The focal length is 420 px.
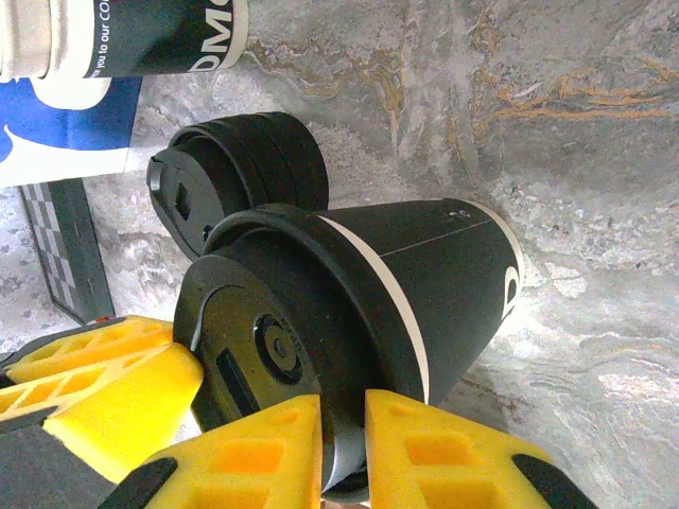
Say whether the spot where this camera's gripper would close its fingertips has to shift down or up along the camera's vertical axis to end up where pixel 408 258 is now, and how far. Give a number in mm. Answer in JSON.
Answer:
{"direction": "up", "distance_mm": 35}

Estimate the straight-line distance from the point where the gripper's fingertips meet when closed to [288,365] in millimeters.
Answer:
19

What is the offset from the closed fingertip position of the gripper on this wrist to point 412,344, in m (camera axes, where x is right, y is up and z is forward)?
(0.016, 0.014, 0.004)

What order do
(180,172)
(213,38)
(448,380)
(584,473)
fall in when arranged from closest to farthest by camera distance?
(448,380) < (584,473) < (180,172) < (213,38)

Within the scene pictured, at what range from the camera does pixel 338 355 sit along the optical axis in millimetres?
90

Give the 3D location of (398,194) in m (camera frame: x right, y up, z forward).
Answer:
(0.029, 0.031, 0.211)

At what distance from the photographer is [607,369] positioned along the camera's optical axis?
164 mm

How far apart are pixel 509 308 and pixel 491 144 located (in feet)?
0.222

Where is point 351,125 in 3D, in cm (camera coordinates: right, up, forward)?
(0.6, 6.9, 22.1)

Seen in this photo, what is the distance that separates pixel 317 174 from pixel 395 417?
17.9 centimetres

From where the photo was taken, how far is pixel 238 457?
0.071 meters

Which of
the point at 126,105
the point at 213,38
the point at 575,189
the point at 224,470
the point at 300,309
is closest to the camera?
the point at 224,470

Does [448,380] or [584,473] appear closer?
[448,380]

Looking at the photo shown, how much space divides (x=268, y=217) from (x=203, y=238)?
0.137 metres

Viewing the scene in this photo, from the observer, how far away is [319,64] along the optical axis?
0.225m

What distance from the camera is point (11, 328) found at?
2.270 feet

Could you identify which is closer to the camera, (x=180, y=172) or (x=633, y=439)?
(x=633, y=439)

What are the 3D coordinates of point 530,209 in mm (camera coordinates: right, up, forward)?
(77, 19, 168)

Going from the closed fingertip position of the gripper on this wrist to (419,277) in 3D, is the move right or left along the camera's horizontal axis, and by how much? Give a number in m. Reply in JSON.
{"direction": "right", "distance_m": 0.020}

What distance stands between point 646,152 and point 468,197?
6.7cm

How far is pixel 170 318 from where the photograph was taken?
46.7 cm

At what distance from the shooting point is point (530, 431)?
0.635ft

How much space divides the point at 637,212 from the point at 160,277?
437mm

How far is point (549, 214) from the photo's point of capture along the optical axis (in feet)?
0.538

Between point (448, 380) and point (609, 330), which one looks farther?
point (609, 330)

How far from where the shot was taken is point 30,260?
0.720 m

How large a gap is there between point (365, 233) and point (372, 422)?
50 mm
